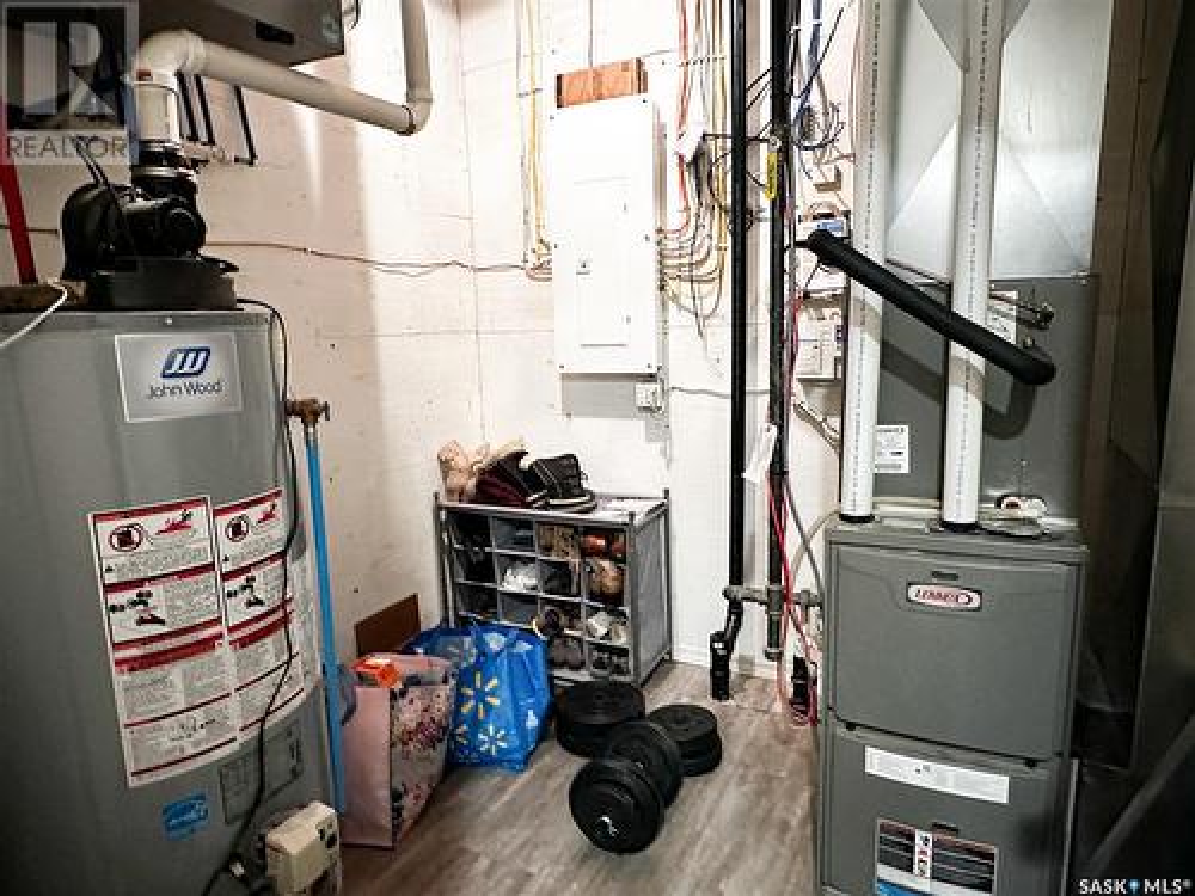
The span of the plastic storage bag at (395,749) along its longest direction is 0.45 m.
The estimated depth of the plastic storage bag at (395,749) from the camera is 1.91 m.
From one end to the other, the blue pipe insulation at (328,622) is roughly 0.78 m.
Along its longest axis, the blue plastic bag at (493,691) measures 0.38 m.
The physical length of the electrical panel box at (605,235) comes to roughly 0.78 m.
